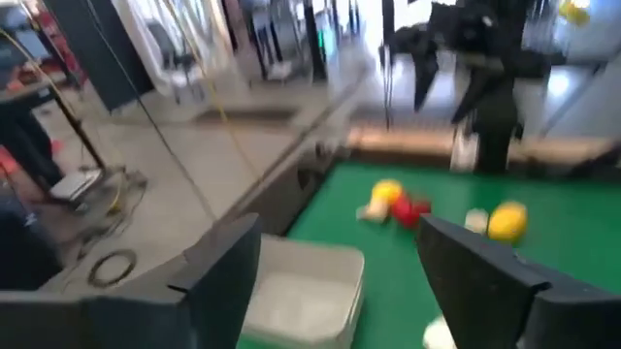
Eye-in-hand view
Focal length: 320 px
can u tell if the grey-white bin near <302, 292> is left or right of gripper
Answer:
Aligning the TCP with the grey-white bin near <302, 292> requires a shift to the left.
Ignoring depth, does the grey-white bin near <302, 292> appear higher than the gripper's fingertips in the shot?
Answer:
No.
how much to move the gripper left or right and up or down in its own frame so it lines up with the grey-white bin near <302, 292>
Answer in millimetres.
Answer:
The in-plane displacement from the gripper axis to the grey-white bin near <302, 292> amounts to 29 mm to the left and 300 mm down.
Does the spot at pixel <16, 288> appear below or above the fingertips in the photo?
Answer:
In the photo, the spot at pixel <16, 288> is below the fingertips.
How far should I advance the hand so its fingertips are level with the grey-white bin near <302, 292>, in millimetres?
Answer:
Along where the gripper points, the separation between its tips and the grey-white bin near <302, 292> is 327 mm.
